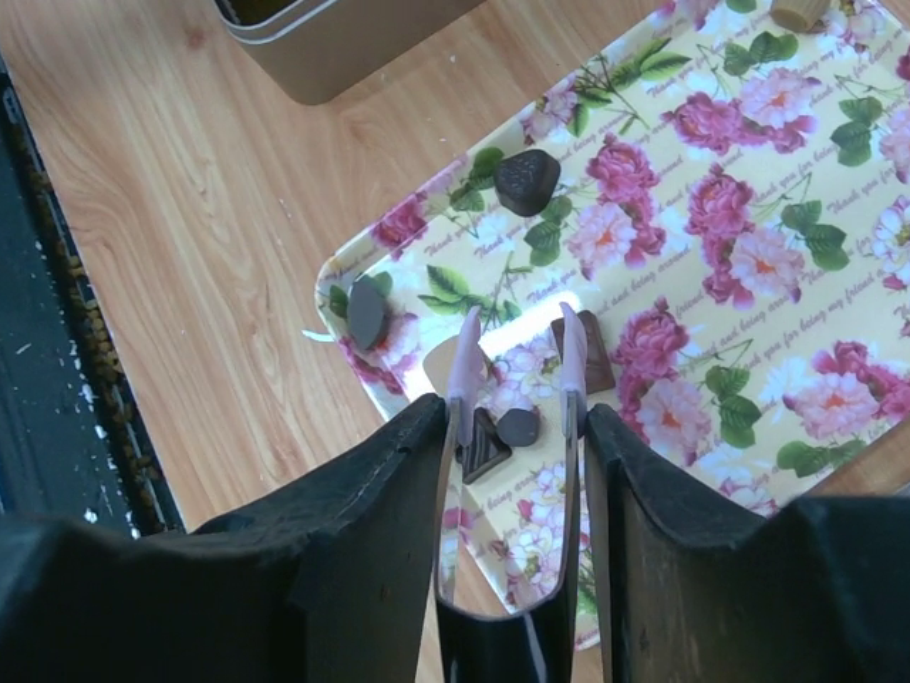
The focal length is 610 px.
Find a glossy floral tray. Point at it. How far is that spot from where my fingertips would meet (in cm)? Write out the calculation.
Where the fingertips would meet: at (514, 412), depth ≈ 14.9 cm
Glossy floral tray: at (809, 228), depth ≈ 27.6 cm
Forward = object depth - fingertip depth = 27.6 - 14.9 = 12.7 cm
Right of the fingertips ≈ 12.9 cm
Down from the fingertips ≈ -6.8 cm
Straight-line distance = √(forward² + right² + down²) = √(12.7² + 12.9² + (-6.8)²) = 19.3 cm
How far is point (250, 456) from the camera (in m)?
0.302
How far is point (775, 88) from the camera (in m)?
0.292
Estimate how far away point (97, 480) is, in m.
0.314
